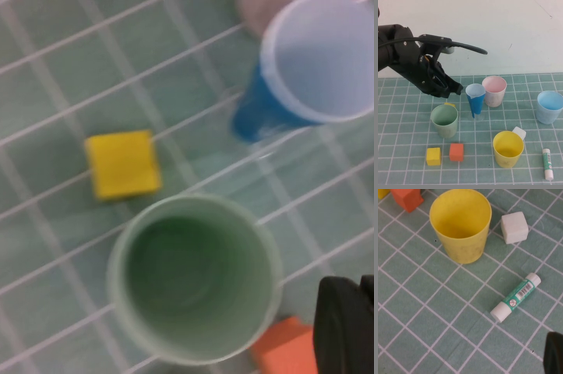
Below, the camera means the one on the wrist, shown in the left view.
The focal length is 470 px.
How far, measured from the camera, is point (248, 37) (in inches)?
13.40

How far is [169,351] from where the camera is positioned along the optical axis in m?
0.217

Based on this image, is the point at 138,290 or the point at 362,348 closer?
the point at 362,348

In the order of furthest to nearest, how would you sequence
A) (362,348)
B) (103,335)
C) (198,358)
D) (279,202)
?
1. (279,202)
2. (103,335)
3. (198,358)
4. (362,348)

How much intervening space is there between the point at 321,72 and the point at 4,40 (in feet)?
0.676

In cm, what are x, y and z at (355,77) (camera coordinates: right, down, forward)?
(7.5, -4.9, 21.6)

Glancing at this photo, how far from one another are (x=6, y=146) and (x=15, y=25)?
82mm

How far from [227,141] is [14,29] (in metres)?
0.160

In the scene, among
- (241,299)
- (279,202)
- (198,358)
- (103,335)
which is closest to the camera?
(198,358)

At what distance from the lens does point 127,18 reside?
32.8 cm

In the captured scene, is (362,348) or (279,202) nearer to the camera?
(362,348)

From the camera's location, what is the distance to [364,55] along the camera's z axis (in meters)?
0.211

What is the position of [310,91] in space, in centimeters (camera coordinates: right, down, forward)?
(6.2, -4.8, 24.1)

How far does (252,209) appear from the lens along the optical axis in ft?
1.056

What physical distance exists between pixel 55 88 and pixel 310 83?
0.166 meters

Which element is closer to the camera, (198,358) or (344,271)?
(198,358)

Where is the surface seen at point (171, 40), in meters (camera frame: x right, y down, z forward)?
(-0.011, -0.102, 0.331)

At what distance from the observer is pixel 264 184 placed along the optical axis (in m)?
0.326

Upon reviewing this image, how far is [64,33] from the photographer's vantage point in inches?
12.59

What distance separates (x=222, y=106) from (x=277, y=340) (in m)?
0.157

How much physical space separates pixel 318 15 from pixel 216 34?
135mm

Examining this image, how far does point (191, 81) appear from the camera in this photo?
1.079 feet

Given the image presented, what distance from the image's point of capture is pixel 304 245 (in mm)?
324
